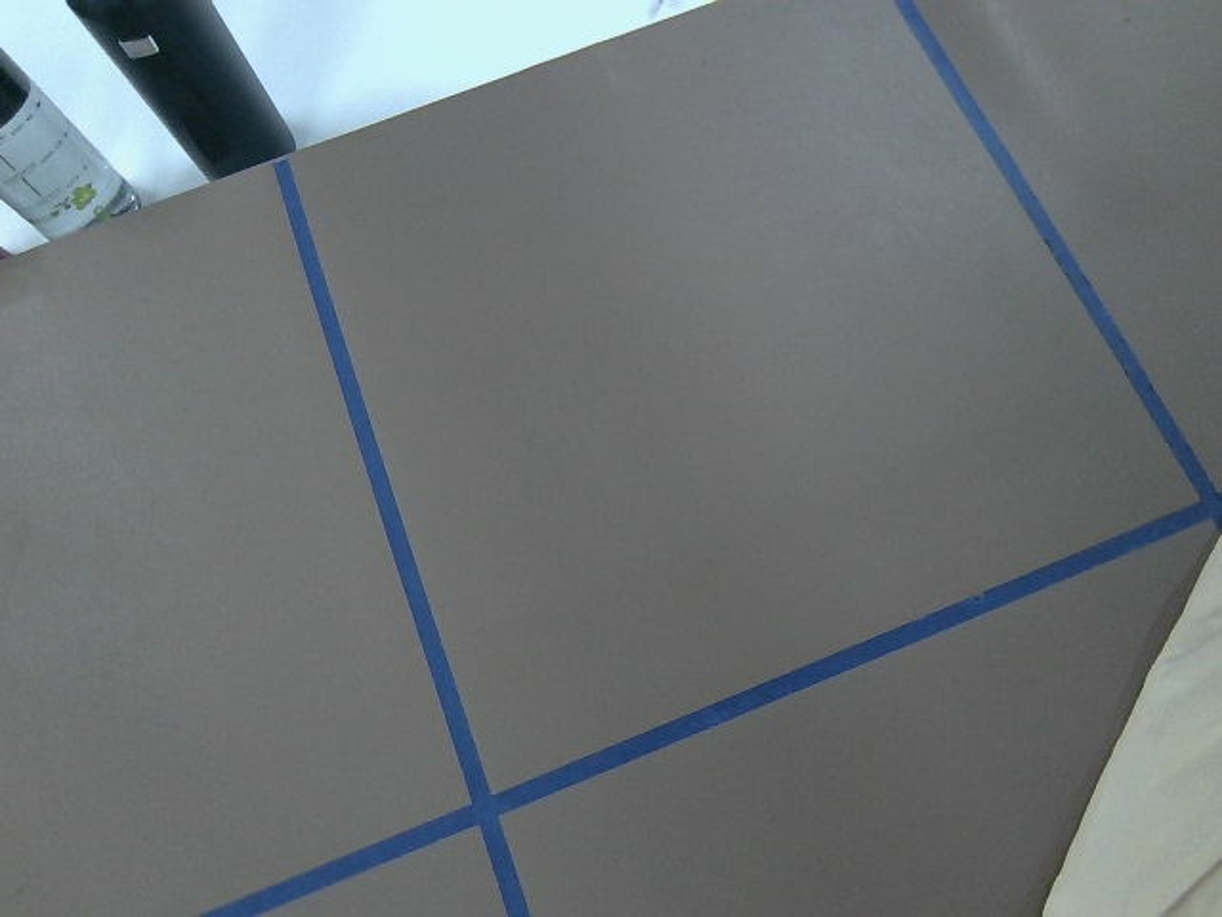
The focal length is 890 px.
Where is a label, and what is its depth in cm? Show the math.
Location: (58, 180)
Endpoints: (13, 205), (81, 137)
Apparent span = sqrt((81 - 13)^2 + (205 - 137)^2) = 96 px
Physical span ≈ 6.0 cm
Distance from the camera = focal length * physical span / apparent span = 890 * 6.0 / 96 = 55.6 cm
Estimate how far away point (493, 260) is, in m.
0.521
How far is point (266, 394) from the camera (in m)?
0.503
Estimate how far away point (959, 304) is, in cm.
49.7
